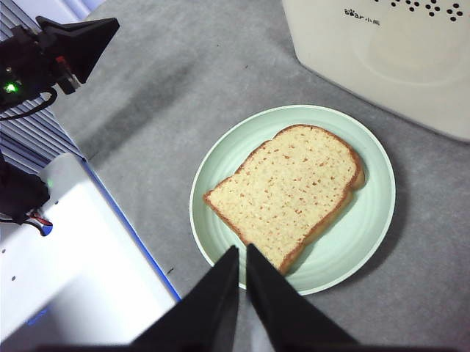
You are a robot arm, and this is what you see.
Question: How wide must the gripper open to fit around the bread at 294,183, in cm?
Answer: 13.8 cm

